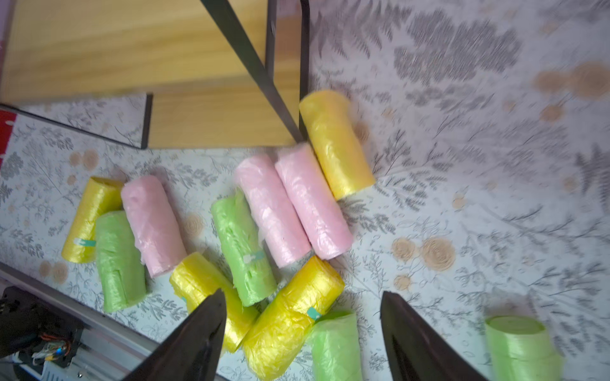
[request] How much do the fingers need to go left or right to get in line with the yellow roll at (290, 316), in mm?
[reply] left: 13 millimeters
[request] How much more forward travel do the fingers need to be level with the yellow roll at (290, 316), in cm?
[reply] 10.3 centimeters
